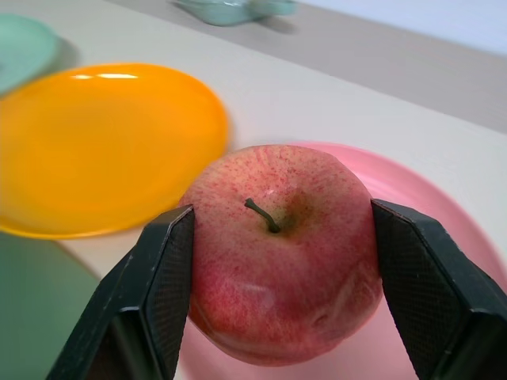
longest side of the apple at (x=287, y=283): 2.9 in
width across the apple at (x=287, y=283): 2.1 in
